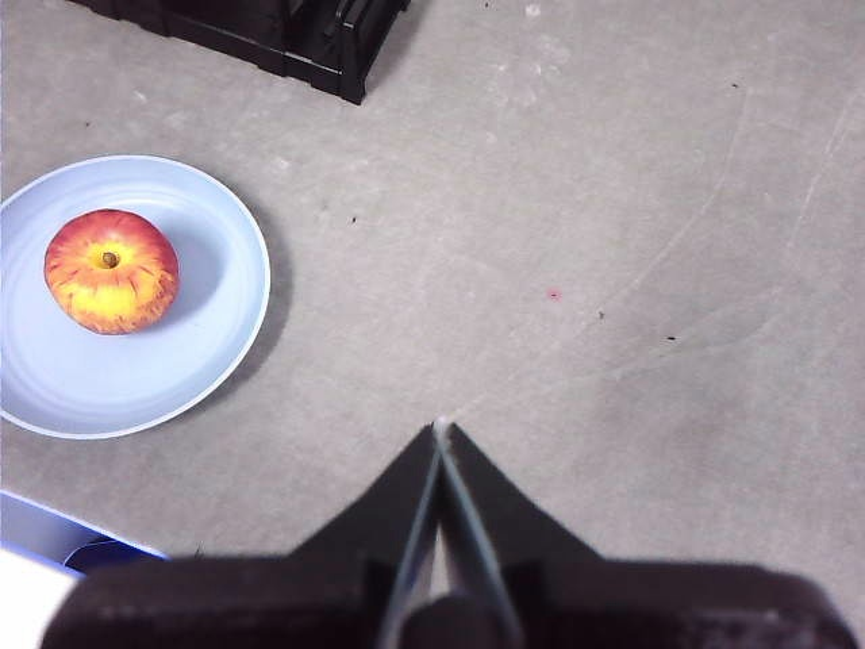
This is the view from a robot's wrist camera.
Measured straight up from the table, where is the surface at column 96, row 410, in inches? 0.6 inches
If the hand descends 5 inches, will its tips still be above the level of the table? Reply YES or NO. YES
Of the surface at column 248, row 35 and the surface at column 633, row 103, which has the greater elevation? the surface at column 248, row 35
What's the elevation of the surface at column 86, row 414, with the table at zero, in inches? 0.7 inches
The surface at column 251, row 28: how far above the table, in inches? 0.7 inches
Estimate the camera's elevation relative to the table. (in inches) 16.2 inches
